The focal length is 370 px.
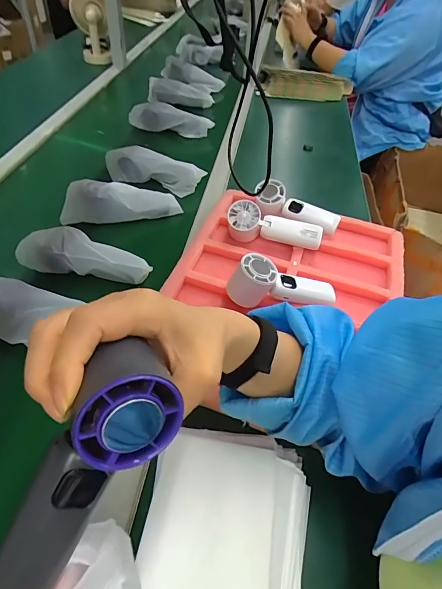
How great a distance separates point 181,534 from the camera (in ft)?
1.145

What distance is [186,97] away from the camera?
99.6 cm

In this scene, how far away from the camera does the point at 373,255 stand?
0.620m

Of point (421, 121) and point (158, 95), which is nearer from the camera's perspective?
point (158, 95)

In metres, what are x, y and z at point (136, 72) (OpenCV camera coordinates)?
(-0.352, -0.925, 1.559)

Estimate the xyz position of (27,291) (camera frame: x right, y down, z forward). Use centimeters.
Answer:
(-24.7, -0.3, 47.7)

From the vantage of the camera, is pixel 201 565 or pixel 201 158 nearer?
pixel 201 565

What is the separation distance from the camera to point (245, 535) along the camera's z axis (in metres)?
0.357

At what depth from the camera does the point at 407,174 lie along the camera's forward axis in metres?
1.410

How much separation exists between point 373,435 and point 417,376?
0.060 meters

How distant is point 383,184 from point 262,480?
1231 millimetres

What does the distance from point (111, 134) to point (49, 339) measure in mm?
1284

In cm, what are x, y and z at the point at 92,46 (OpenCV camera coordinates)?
(-39.4, -76.1, 114.6)

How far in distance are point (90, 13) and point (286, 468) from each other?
4.207 feet

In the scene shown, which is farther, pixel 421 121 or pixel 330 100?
pixel 421 121

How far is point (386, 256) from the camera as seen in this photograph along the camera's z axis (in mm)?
613

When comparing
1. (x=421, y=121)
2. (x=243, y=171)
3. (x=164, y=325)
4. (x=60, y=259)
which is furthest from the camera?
(x=421, y=121)

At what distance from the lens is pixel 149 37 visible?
58.39 inches

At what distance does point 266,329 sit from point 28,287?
0.336 metres

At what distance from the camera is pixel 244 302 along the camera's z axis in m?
0.517

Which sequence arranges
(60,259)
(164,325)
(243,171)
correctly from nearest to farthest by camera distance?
(164,325), (60,259), (243,171)

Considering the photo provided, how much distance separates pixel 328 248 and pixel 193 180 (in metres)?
0.306

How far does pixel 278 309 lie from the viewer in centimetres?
38.1
